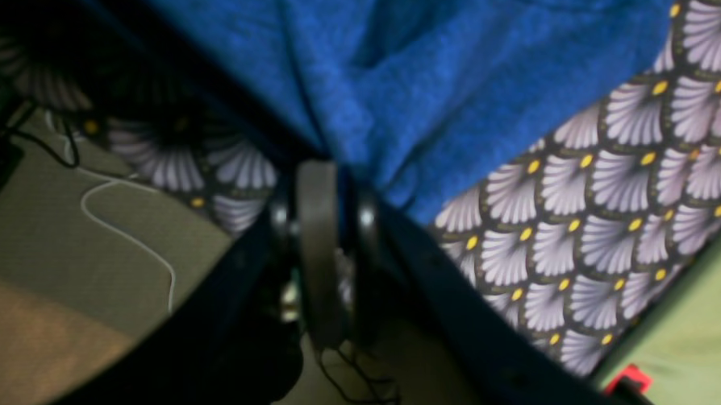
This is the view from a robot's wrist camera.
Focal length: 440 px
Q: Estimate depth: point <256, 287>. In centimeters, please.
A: 7.6 centimeters.
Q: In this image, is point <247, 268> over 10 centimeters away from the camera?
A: Nope.
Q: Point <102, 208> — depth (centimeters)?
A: 80.6 centimeters.
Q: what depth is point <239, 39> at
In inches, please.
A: 4.5 inches.
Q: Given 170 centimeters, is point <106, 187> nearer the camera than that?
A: Yep.
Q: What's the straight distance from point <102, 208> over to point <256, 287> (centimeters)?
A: 86.7 centimeters.
